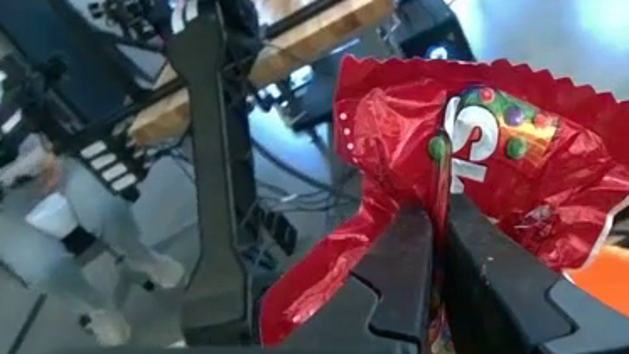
Q: Distance of the red-wrapped candy seen at (484, 164) from the lens (centimeters)?
A: 10.1
Q: Estimate the distance that separates the red-wrapped candy seen at (484, 164) and the spot at pixel (343, 44). In centimeters, please.
A: 137.0
Q: I need to know: is the spot at pixel (602, 182) over 16 centimetres from the camera? Reply YES or NO.
A: NO
Q: Does the camera see the spot at pixel (343, 44) from a shorter distance than the spot at pixel (373, 132)? Reply YES or NO.
A: NO
Q: Determine the distance from the spot at pixel (452, 226) to the spot at pixel (602, 182). In centimeters, please.
A: 3.2
